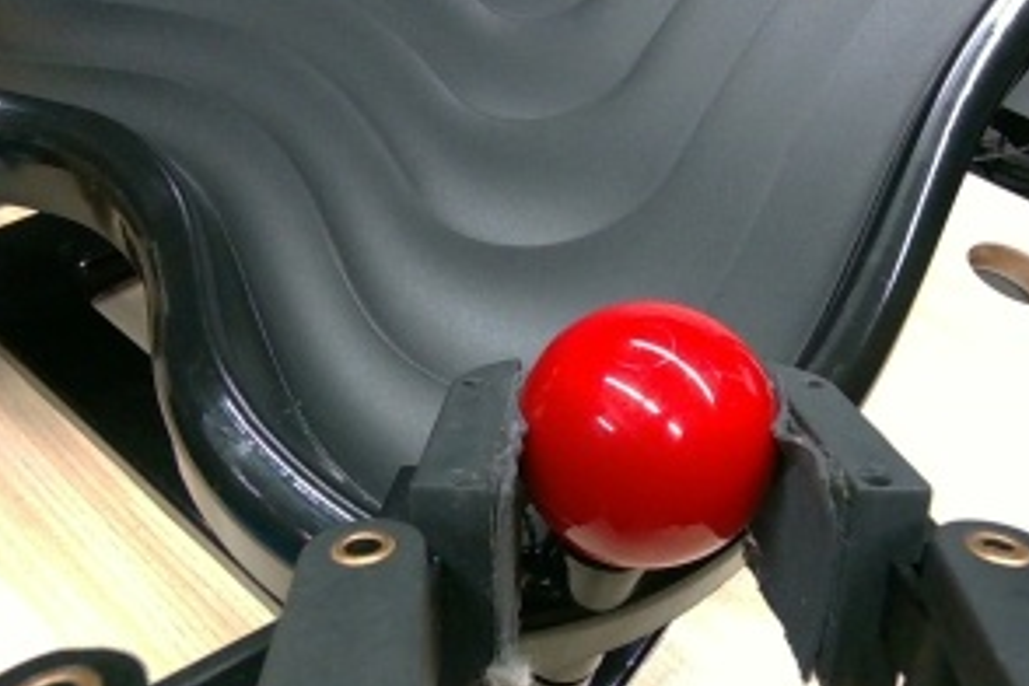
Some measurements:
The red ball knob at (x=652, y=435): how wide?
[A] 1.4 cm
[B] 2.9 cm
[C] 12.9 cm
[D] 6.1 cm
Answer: [B]
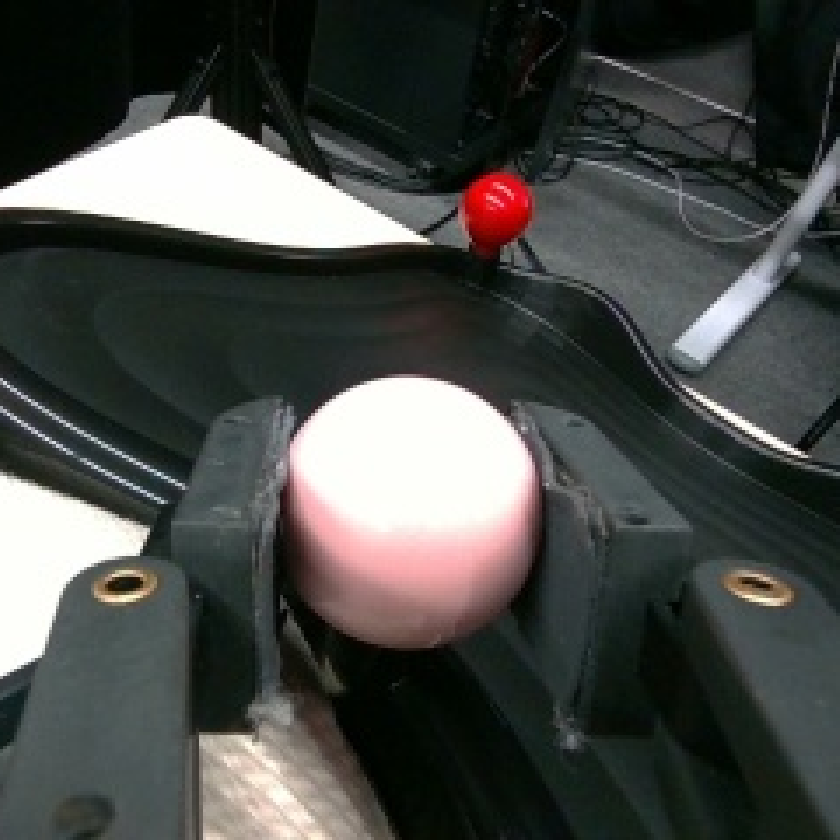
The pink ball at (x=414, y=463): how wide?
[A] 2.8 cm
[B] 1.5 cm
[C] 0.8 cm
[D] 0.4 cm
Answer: [A]
